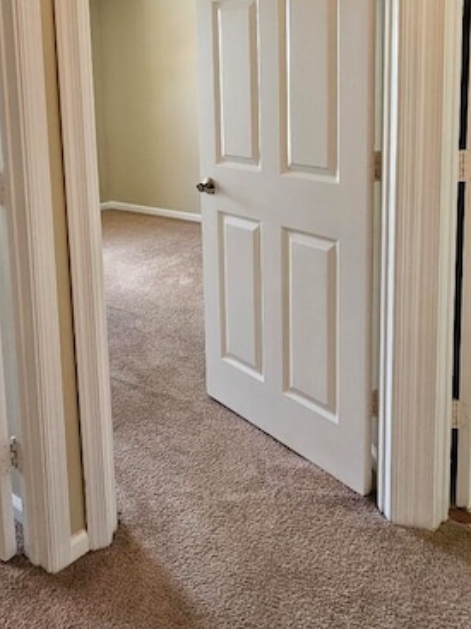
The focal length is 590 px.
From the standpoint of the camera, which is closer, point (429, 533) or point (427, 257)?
point (427, 257)

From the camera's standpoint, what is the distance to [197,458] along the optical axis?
2.32 metres

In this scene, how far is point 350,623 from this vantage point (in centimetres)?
171

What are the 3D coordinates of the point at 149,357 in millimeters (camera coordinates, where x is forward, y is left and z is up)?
(3071, 430, -170)

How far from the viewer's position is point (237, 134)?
2.07 m

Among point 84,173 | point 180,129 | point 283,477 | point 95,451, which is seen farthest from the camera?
point 180,129

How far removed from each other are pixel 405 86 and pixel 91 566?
1.57 m

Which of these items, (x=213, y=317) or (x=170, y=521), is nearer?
(x=170, y=521)

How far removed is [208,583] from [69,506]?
1.40 feet

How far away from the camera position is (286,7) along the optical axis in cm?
172

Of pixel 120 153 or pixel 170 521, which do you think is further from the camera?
pixel 120 153

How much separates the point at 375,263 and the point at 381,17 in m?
0.72

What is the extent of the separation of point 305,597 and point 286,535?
0.22 meters

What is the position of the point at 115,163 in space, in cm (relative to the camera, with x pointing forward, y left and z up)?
(605, 128, 162)

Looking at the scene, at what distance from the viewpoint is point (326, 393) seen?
2.11 metres

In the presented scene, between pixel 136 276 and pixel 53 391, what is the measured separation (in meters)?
2.63

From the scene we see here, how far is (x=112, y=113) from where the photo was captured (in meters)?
5.85

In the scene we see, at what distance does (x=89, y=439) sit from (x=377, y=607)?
33.4 inches

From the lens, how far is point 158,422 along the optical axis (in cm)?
254

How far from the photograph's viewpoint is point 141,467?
2284 mm

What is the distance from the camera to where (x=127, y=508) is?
82.4 inches

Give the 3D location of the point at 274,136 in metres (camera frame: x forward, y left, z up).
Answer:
(1.92, -0.13, 0.61)

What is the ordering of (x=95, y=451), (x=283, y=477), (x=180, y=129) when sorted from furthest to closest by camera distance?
1. (x=180, y=129)
2. (x=283, y=477)
3. (x=95, y=451)
